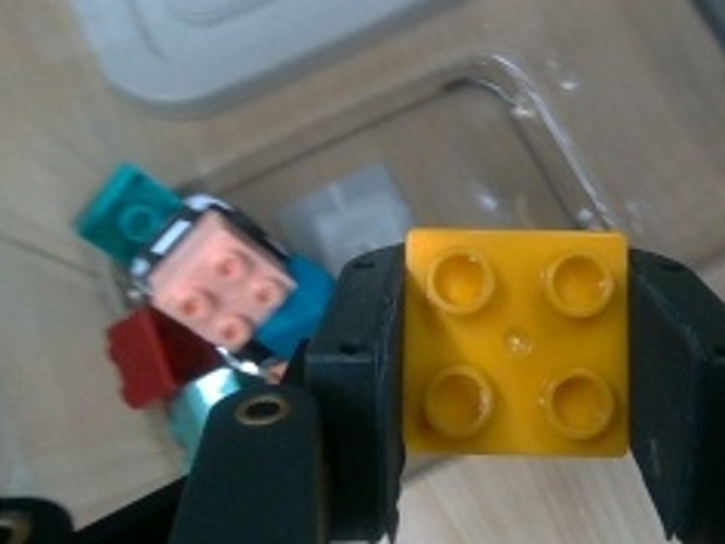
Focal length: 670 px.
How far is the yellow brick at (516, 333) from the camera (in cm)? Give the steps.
Physical size ≈ 3.3 cm
Edges: (516, 232), (516, 453)
Apparent size = 453 - 232 = 221 px
Distance from the camera = focal length × physical size / apparent size = 670 × 3.3 / 221 = 10.0 cm
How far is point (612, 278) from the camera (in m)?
0.10
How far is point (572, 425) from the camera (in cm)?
9.8
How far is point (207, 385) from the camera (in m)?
0.23
